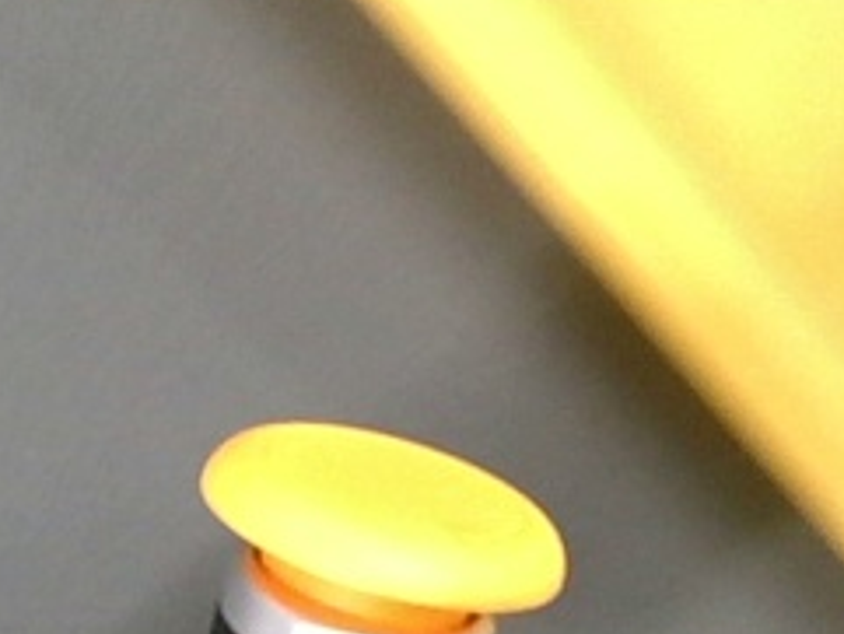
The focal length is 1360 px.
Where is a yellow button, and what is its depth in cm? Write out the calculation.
Location: (372, 527)
Opposite edges: (201, 478), (560, 583)
Apparent size = √((560 − 201)² + (583 − 478)²) = 374 px
Actual size ≈ 3.9 cm
Distance from the camera = focal length × actual size / apparent size = 1360 × 3.9 / 374 = 14.2 cm
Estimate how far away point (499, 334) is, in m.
0.243
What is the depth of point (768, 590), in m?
0.261
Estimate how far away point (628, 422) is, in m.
0.249
